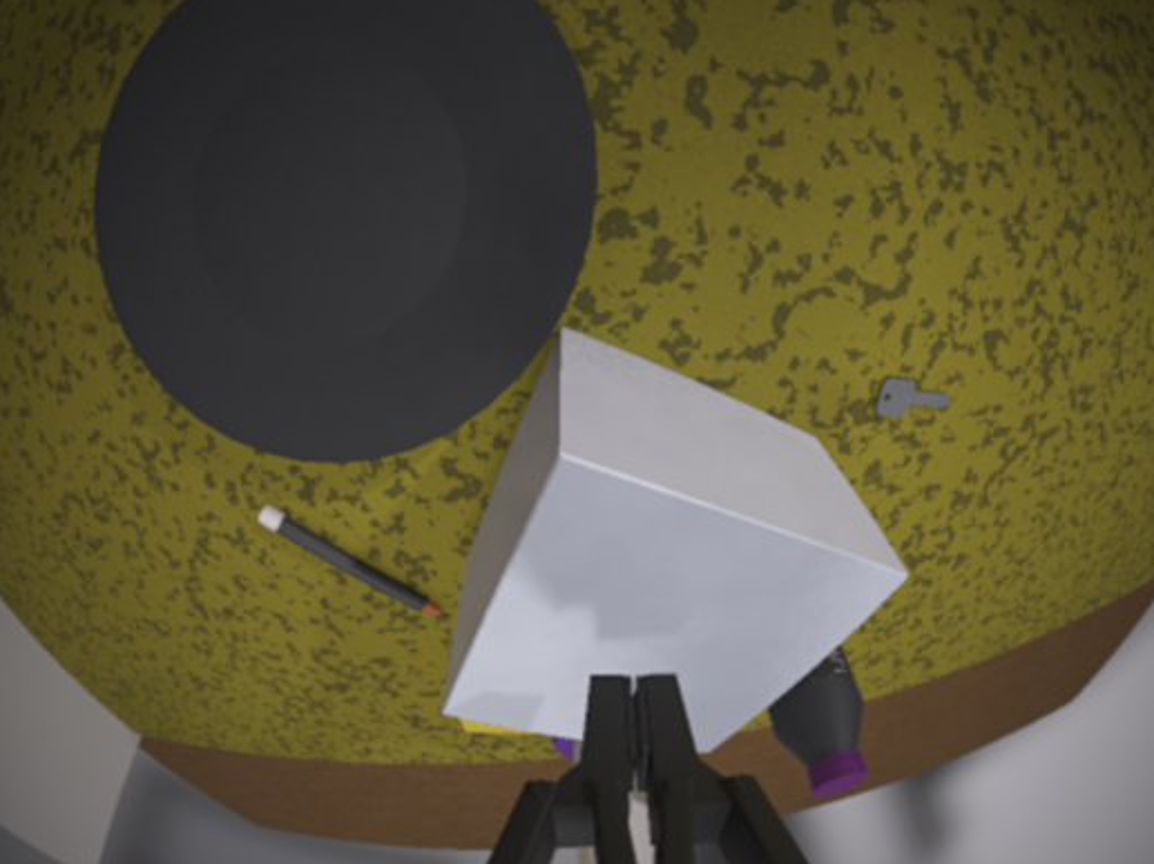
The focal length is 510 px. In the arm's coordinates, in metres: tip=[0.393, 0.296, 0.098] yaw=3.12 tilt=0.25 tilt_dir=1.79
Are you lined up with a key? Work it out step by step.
Key: pixel (905, 396)
Where the gripper would land: (624, 634)
Offset right in the image ≈ 0.148 m
Offset up in the image ≈ 0.042 m
Image right, in the arm's axes = (cos(yaw), sin(yaw)) = (cos(3.12), sin(3.12)) = (-1.000, 0.022)
Image up, in the arm's axes = (-sin(yaw), cos(yaw)) = (-0.022, -1.000)
Move = offset right · image right + offset up · image up = 0.148 · (-1.000, 0.022) + 0.042 · (-0.022, -1.000) = (-0.149, -0.039) m
Goal = tip + move = (0.393, 0.296) + (-0.149, -0.039) = (0.244, 0.257) m
Distance to move = √((-0.149)² + (-0.039)²) = 0.154 m
Lined up (within 0.02 m)? 0.154 ≥ 0.02, so no
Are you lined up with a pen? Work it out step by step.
Pen: pixel (347, 561)
Where the gripper would land: (624, 634)
Offset right in the image ≈ -0.141 m
Offset up in the image ≈ -0.049 m, after correcting for the viewing angle (in raw pixels, the point is above the landing spot)
Image right, in the arm's axes = (cos(yaw), sin(yaw)) = (cos(3.12), sin(3.12)) = (-1.000, 0.022)
Image up, in the arm's axes = (-sin(yaw), cos(yaw)) = (-0.022, -1.000)
Move = offset right · image right + offset up · image up = -0.141 · (-1.000, 0.022) + (-0.049) · (-0.022, -1.000) = (0.142, 0.046) m
Goal = tip + move = (0.393, 0.296) + (0.142, 0.046) = (0.535, 0.342) m
Distance to move = √(0.142² + 0.046²) = 0.149 m
Lined up (within 0.02 m)? 0.149 ≥ 0.02, so no
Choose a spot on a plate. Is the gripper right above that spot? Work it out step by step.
Plate: pixel (347, 199)
Where the gripper would land: (624, 634)
Offset right in the image ≈ -0.098 m
Offset up in the image ≈ 0.130 m
Image right, in the arm's axes = (cos(yaw), sin(yaw)) = (cos(3.12), sin(3.12)) = (-1.000, 0.022)
Image up, in the arm's axes = (-sin(yaw), cos(yaw)) = (-0.022, -1.000)
Move = offset right · image right + offset up · image up = -0.098 · (-1.000, 0.022) + 0.130 · (-0.022, -1.000) = (0.095, -0.132) m
Goal = tip + move = (0.393, 0.296) + (0.095, -0.132) = (0.488, 0.164) m
Distance to move = √(0.095² + (-0.132)²) = 0.163 m
Lined up (within 0.02 m)? 0.163 ≥ 0.02, so no
